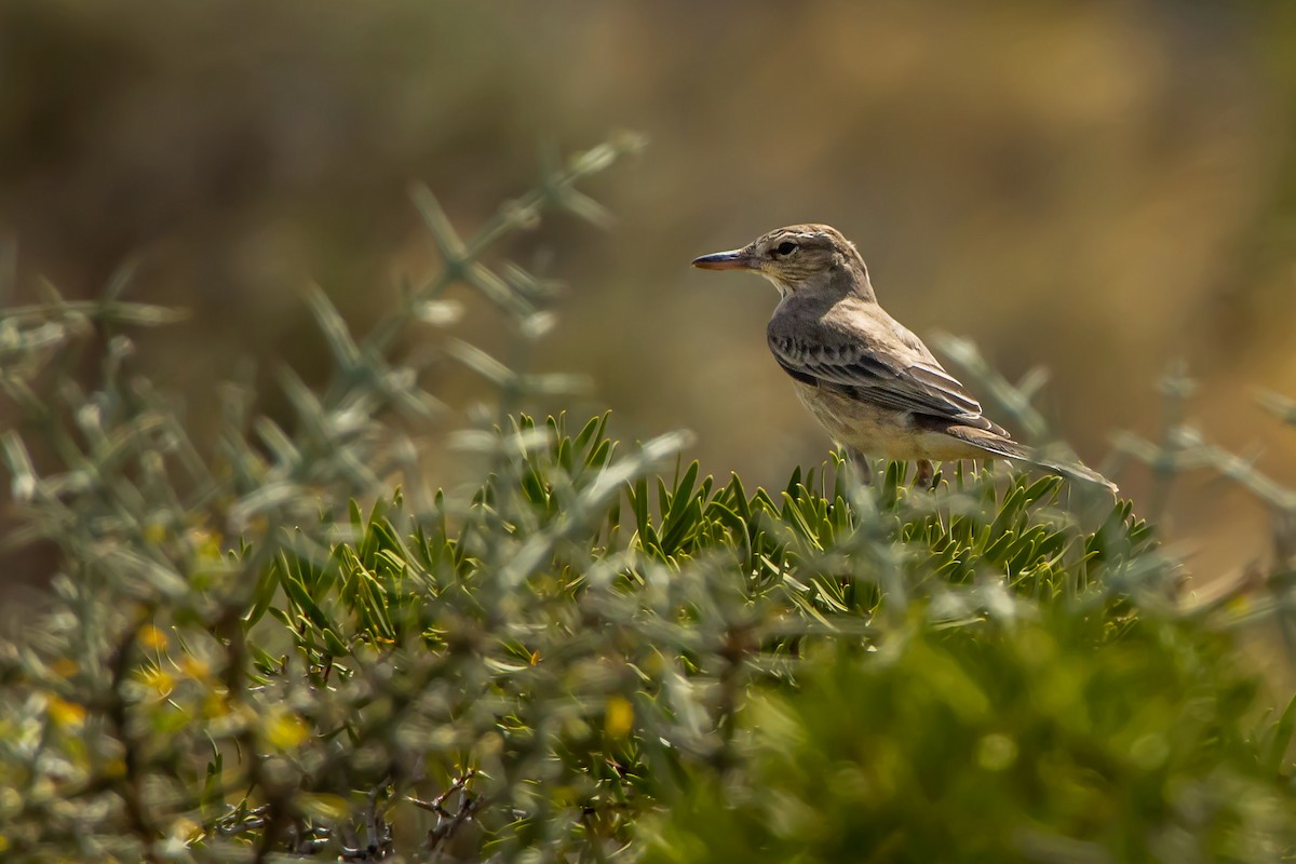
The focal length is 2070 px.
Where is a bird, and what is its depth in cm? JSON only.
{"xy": [868, 361], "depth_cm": 75.3}
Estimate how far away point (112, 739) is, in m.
0.360
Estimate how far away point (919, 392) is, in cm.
73.0
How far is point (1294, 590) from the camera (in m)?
0.348
